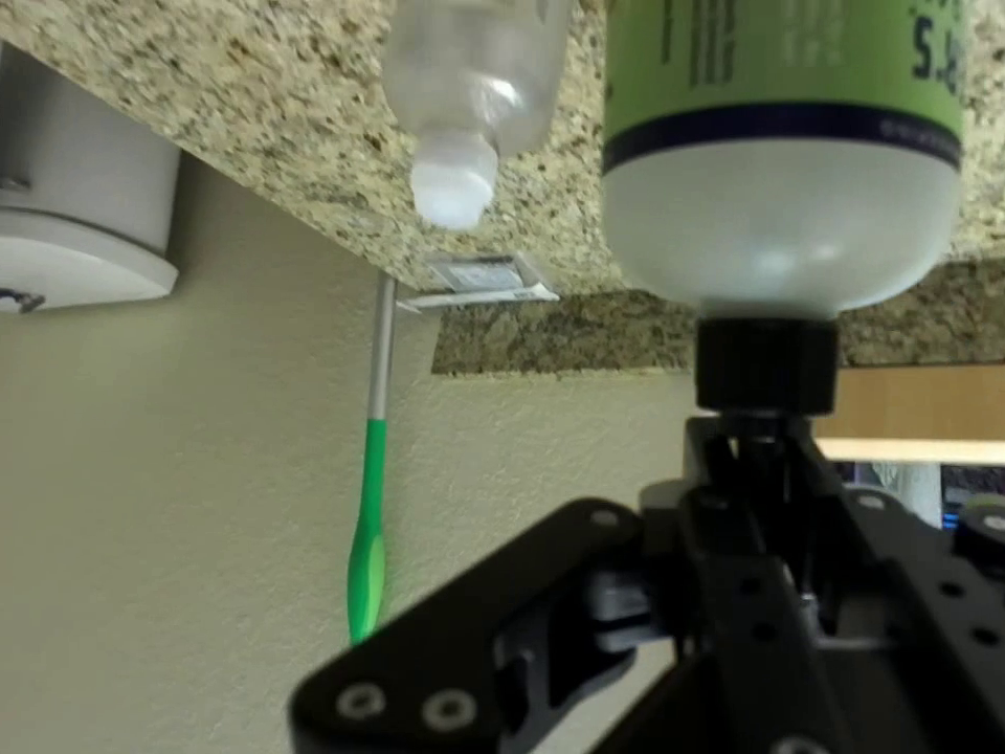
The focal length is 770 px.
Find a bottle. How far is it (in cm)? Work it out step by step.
Location: (473, 50)
Endpoints: (396, 115), (551, 115)
Apparent span = 551 - 396 = 155 px
Physical span ≈ 5.1 cm
Depth = focal length × physical span / apparent span = 770 × 5.1 / 155 = 25.3 cm
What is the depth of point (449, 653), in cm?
9.0
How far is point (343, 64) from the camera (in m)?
0.44
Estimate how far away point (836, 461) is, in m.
0.61
